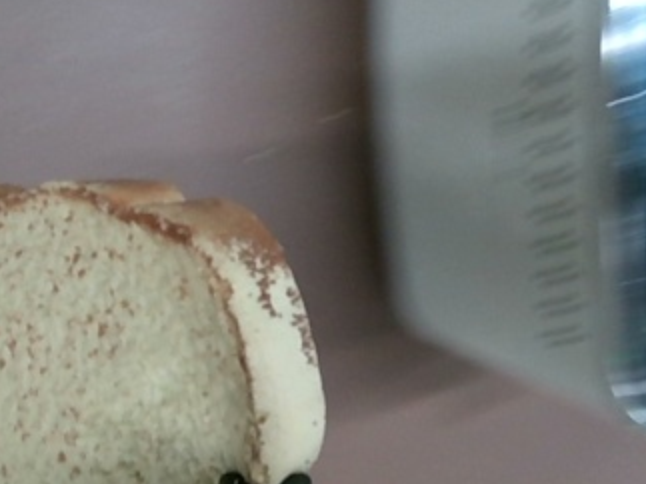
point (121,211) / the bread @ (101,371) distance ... 0.038 m.
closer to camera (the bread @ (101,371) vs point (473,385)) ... The bread @ (101,371).
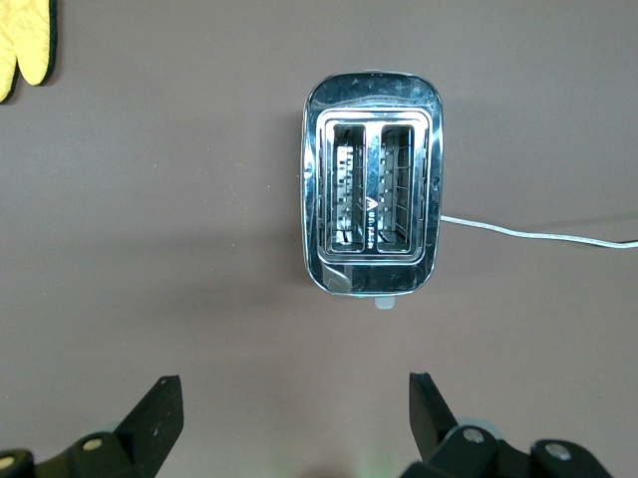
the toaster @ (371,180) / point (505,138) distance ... 0.288 m.
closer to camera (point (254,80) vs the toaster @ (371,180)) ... The toaster @ (371,180).
